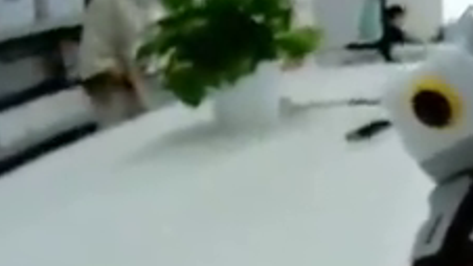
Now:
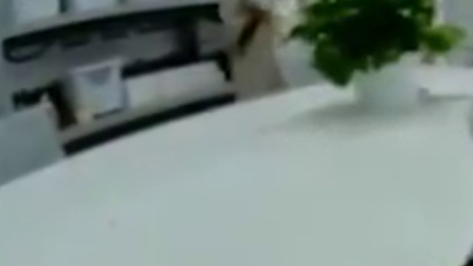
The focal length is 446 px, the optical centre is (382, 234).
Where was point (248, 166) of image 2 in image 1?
[93, 215]
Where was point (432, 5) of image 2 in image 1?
[290, 7]
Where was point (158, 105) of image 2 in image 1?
[26, 141]
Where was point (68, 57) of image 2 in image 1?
out of view
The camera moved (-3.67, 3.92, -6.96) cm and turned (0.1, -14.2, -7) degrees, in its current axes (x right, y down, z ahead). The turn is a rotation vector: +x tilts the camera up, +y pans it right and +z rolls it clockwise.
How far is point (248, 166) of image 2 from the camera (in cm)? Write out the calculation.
Same point in image 1: (93, 215)
Lens distortion: too large to triangulate
Depth by eye: about 62.6 cm
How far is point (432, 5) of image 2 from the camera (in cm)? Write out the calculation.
Same point in image 1: (290, 7)
Lens distortion: too large to triangulate
Depth by eye: about 84.3 cm
